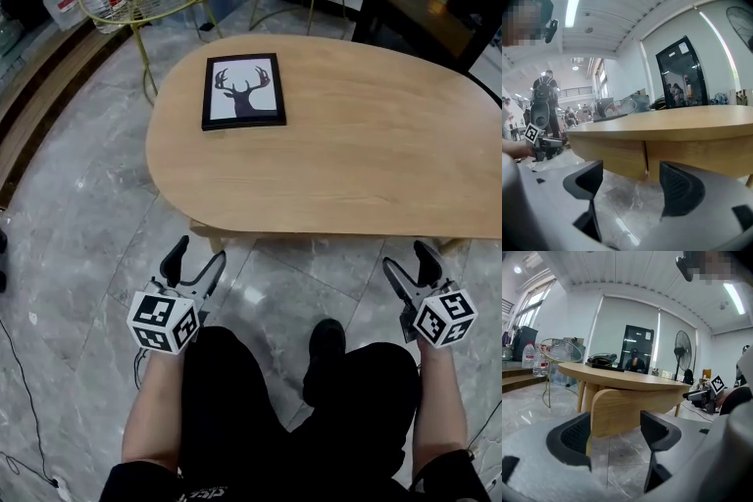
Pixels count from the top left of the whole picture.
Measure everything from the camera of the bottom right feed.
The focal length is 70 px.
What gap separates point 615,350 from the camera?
175.2cm

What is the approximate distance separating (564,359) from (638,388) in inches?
52.68

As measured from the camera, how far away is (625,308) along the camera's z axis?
1.664m

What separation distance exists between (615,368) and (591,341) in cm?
174.6

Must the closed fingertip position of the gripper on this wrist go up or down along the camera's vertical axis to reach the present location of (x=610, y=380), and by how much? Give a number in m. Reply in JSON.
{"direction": "up", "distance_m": 0.045}

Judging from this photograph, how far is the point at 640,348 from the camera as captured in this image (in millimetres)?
918

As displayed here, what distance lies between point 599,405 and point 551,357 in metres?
1.541

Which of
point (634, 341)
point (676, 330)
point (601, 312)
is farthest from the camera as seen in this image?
point (676, 330)

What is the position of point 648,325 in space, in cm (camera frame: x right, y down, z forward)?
(64.2, -143.1, 184.1)

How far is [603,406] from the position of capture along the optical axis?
0.383 ft

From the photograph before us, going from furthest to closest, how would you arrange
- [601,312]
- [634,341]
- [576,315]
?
1. [601,312]
2. [576,315]
3. [634,341]

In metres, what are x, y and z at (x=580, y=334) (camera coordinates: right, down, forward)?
(-1.075, -0.998, 1.388)

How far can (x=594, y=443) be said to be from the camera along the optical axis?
1.130 ft

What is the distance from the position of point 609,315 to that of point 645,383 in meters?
2.272

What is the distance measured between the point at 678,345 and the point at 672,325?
1.299m

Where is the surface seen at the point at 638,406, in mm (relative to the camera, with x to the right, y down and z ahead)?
(29, 73, 174)

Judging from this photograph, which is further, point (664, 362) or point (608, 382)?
point (664, 362)

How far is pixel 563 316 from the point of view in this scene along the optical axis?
1.202 m

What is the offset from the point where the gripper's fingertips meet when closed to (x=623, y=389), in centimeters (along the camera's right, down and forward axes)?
(0.3, -2.8, 2.5)

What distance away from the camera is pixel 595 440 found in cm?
36.3

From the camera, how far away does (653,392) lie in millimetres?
193

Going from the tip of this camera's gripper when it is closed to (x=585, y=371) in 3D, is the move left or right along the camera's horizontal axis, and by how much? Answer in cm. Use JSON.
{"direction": "left", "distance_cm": 6.9}

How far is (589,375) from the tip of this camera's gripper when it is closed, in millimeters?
77

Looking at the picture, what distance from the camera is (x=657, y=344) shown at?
1.953m

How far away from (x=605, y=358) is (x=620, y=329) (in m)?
0.989

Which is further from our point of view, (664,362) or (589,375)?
(664,362)

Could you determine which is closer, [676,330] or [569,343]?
[569,343]
